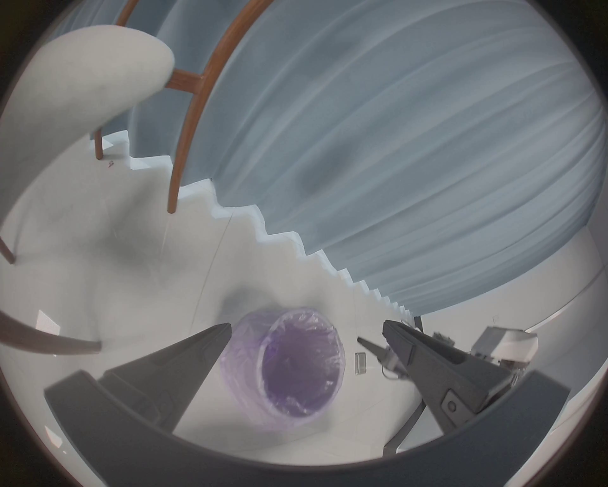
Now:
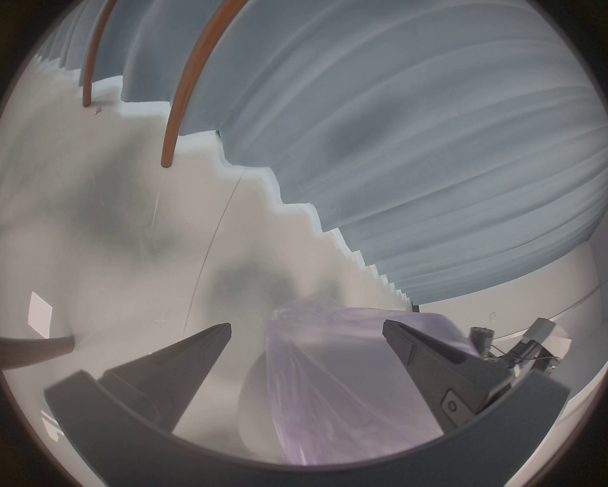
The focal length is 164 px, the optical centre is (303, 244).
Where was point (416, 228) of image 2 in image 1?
[392, 244]
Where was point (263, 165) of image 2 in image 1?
[250, 204]
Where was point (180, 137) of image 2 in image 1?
[181, 187]
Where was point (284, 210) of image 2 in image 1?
[271, 238]
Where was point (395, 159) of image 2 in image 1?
[360, 188]
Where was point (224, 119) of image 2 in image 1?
[215, 169]
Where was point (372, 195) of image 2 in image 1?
[344, 220]
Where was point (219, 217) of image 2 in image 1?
[215, 250]
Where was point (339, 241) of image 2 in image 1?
[325, 261]
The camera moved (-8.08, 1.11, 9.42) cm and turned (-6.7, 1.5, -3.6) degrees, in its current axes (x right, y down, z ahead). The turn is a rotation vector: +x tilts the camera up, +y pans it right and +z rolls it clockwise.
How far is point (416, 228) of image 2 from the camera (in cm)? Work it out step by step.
In image 1: (392, 244)
Lens distortion: too large to triangulate
Depth by eye ≈ 58.0 cm
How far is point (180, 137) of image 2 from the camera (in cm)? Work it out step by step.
In image 1: (181, 187)
Lens distortion: too large to triangulate
Depth by eye ≈ 30.8 cm
